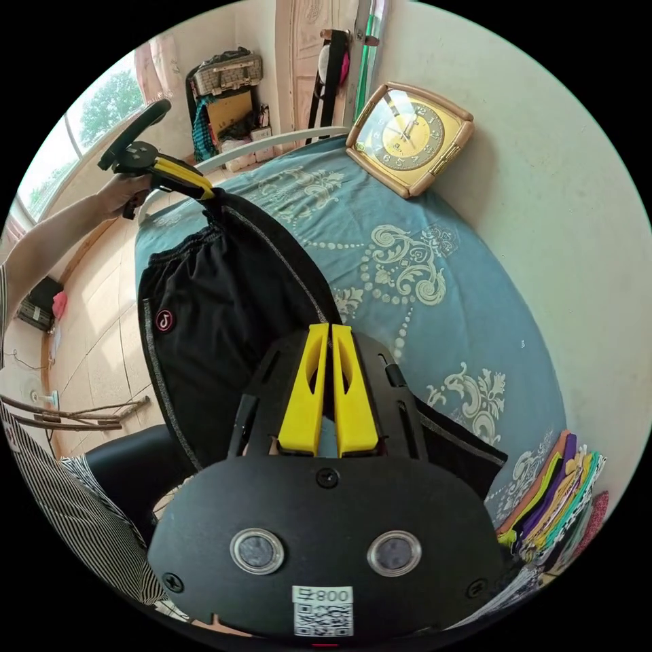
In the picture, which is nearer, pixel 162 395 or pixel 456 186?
pixel 162 395

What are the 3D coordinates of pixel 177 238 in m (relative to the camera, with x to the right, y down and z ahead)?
(-0.530, -0.331, 0.503)

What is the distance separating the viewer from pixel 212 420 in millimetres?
368

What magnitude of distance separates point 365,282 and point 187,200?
0.809 metres

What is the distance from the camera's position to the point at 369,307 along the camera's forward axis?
0.472 meters

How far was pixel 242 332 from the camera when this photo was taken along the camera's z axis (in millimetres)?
422

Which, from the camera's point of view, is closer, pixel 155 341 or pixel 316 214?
pixel 155 341

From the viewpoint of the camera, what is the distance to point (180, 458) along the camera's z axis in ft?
1.060

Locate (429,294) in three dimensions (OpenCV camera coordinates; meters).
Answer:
(0.290, -0.105, 0.489)

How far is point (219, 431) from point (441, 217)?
984 mm

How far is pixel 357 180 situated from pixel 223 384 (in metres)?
0.831

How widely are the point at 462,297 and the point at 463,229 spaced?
1.093 feet

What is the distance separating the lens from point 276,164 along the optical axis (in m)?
0.623

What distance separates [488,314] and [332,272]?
514mm

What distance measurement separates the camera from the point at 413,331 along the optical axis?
45.9 cm

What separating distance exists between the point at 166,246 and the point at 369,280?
0.710 meters

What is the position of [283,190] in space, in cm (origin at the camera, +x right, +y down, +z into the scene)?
(-16.0, -51.8, 57.8)

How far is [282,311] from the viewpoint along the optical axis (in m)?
0.438

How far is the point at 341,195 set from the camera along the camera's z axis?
581 mm

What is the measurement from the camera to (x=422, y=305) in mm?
479
